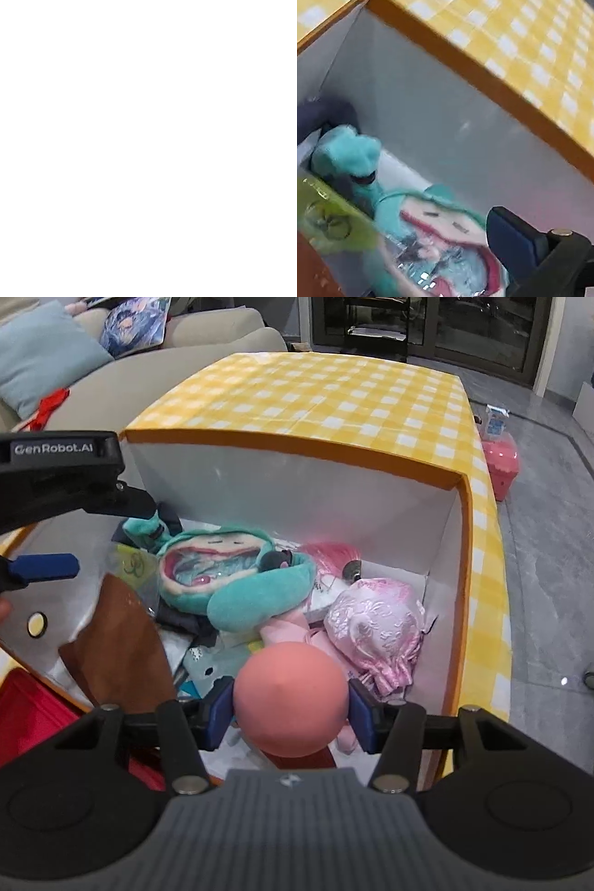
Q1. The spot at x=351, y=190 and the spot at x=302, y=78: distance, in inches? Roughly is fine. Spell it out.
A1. three inches

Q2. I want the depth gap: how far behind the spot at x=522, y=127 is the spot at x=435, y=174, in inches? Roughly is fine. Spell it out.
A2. two inches

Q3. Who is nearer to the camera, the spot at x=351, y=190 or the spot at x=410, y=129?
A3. the spot at x=351, y=190

